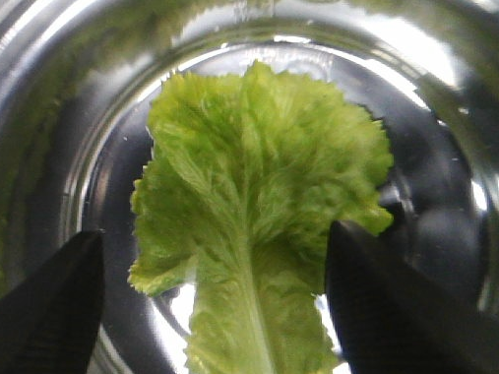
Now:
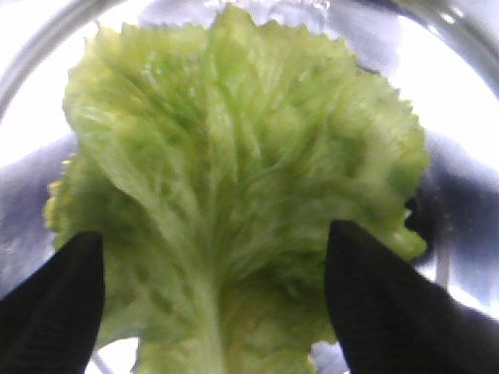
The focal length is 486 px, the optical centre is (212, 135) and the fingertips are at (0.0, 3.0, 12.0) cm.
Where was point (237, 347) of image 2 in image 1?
[265, 288]
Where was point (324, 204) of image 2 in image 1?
[321, 189]
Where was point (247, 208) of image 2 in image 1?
[269, 192]
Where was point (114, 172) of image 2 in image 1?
[181, 167]
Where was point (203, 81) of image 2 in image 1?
[239, 110]
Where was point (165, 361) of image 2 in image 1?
[215, 298]
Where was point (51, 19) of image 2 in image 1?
[136, 73]
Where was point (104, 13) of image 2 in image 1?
[171, 69]
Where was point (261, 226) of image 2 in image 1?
[279, 203]
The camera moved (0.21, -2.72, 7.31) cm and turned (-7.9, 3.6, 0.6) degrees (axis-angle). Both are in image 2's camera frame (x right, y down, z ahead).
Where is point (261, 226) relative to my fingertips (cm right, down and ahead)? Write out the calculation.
Match in image 1: (279, 203)
Lens distortion: small
Corrected for the turn = (279, 203) rotated by (7.9, -3.6, -0.6) degrees = (248, 135)
Shift in y = 135 - 226 = -91 px
Pixels from centre = 135 - 135 = 0 px
Depth = (focal length · move down - pixels from centre · move ahead) / shift = (486 · (-2.72) - 0 · 7.31) / (-91) = (-1321.92 - 0) / (-91) = -1321.92 / (-91) = 14.5 cm
Right of the camera = (x - centre x) · depth / focal length = (261 - 212) · 14.5 / 486 = 1.5 cm
Down from the camera = (y - centre y) · depth / focal length = (226 - 135) · 14.5 / 486 = 2.7 cm
Offset = (right, down, depth) - fingertips = (1.5, 2.7, 14.5) - (0.0, 3.0, 12.0) = (1.5, -0.3, 2.5) cm
If I closed now, would that point be between the fingertips? no
